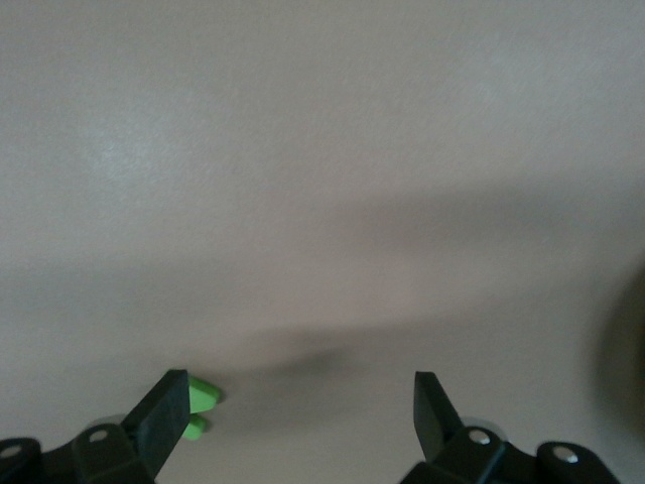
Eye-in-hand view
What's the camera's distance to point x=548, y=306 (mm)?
Estimated at 205 millimeters.
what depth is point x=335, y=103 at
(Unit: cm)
That's 18.9 centimeters.
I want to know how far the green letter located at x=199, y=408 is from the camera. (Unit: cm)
Estimated at 20.7 centimeters.
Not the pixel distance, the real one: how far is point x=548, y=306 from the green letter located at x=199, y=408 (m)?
Around 0.193 meters.
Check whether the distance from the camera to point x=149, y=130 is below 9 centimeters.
No.
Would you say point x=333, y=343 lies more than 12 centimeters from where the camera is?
Yes.
